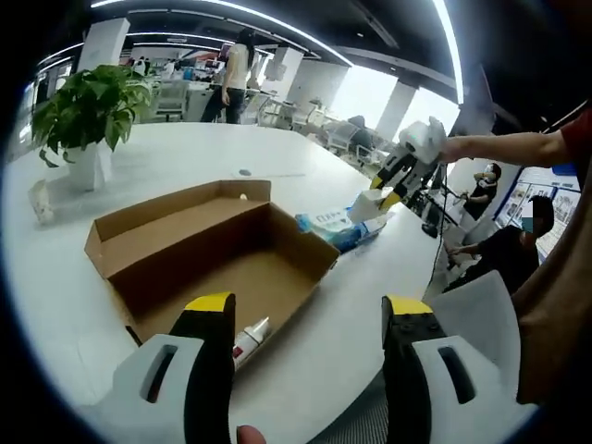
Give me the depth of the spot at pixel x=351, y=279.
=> Looks like 38.6 cm.
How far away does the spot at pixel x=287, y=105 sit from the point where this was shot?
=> Close to 358.9 cm.
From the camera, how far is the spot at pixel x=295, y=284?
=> Approximately 32.5 cm.
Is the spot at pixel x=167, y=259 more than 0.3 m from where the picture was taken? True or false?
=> false
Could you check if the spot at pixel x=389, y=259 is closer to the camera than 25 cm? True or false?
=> false
